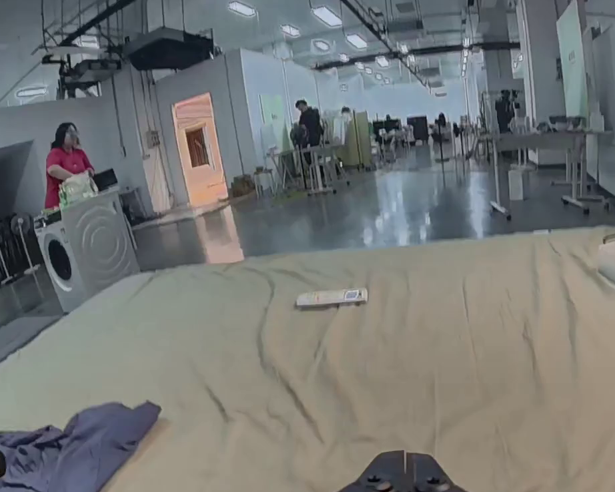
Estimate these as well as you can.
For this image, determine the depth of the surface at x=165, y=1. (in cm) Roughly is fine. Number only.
648
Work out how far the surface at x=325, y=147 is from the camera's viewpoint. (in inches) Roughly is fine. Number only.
254
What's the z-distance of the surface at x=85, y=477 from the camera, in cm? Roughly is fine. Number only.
42
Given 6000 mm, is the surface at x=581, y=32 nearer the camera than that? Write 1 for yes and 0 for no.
1
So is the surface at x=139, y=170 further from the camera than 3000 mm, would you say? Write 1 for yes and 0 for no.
1
